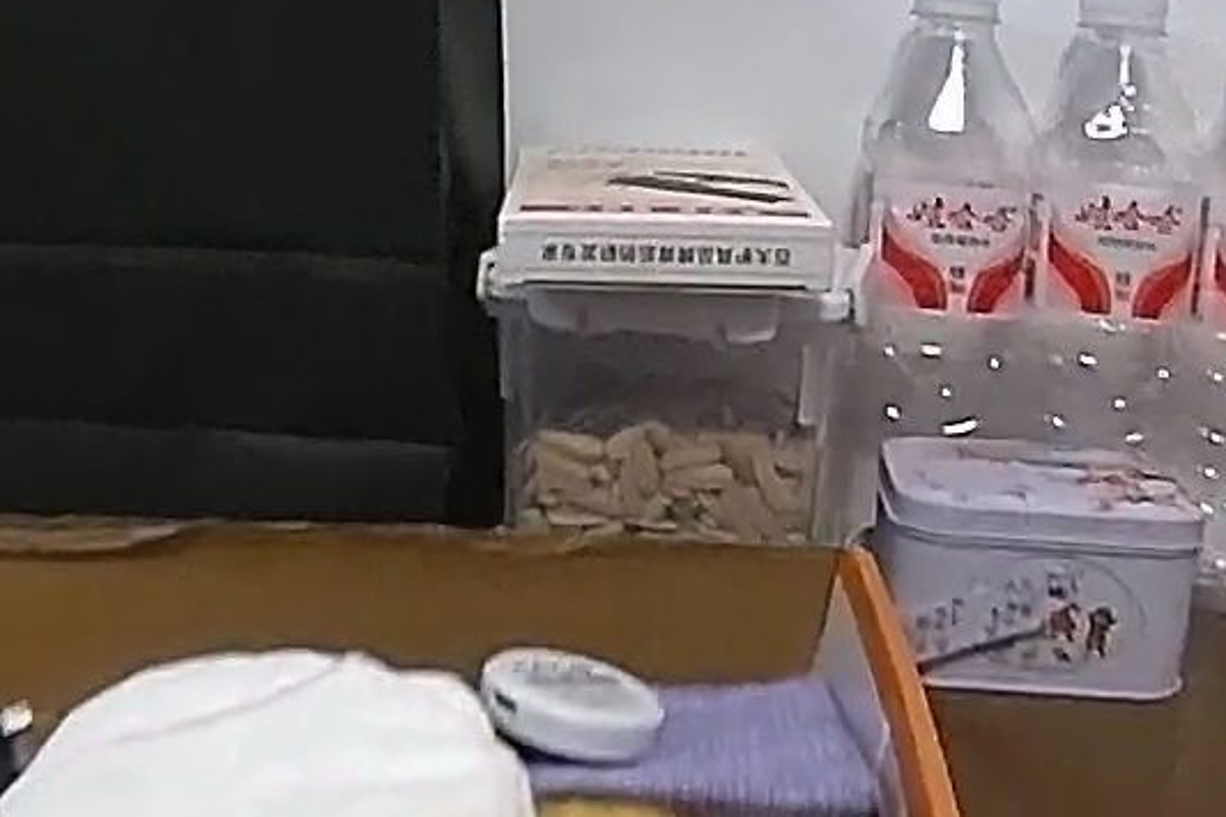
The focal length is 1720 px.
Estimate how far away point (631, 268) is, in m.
0.477
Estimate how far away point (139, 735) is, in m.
0.337
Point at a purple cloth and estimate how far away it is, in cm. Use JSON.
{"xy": [771, 753], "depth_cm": 34.6}
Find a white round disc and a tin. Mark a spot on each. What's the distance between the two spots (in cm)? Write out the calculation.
White round disc: pixel (576, 696), depth ≈ 36.1 cm
Tin: pixel (1036, 569), depth ≈ 50.6 cm
Gap in the image plane ≈ 16.4 cm
Depth gap = 50.6 - 36.1 = 14.5 cm
Straight-line distance = sqrt(gap in the image plane^2 + depth gap^2) = sqrt(16.4^2 + 14.5^2) = 21.9 cm
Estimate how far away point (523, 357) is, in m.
0.531
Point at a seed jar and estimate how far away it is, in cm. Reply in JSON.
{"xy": [668, 408], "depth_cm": 52.5}
